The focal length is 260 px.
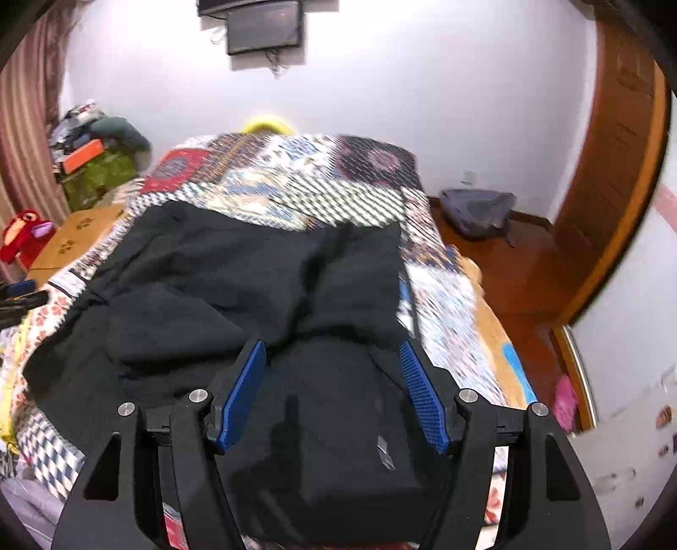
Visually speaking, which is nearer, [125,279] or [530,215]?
[125,279]

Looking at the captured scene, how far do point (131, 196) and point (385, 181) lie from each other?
40.61 inches

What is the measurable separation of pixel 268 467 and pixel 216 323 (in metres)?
0.117

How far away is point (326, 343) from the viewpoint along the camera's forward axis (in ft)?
0.724

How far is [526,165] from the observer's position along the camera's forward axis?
3.995ft

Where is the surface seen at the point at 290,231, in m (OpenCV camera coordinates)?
(-0.061, -0.073, 0.392)

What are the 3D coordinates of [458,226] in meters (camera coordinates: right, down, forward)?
(0.680, -0.282, 1.245)

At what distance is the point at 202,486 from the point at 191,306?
19.4 centimetres

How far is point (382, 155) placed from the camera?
671mm

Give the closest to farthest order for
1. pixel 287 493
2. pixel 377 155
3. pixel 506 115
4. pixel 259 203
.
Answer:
pixel 287 493 < pixel 259 203 < pixel 377 155 < pixel 506 115

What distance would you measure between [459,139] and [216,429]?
1628 mm

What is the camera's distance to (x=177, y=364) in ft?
0.578

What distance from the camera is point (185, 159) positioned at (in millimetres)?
596

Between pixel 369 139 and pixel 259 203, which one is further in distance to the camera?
pixel 369 139

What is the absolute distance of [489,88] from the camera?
942 millimetres

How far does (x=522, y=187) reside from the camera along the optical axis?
1.340 metres

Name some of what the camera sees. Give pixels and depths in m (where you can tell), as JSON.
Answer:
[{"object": "patchwork quilt", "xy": [305, 181], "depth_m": 0.591}, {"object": "green box", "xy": [97, 169]}, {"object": "red plush toy", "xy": [25, 233]}, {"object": "wooden door", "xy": [613, 190]}, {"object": "screen", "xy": [262, 30]}, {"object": "large black garment", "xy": [253, 270]}]

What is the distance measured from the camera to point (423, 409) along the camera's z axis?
0.081 m
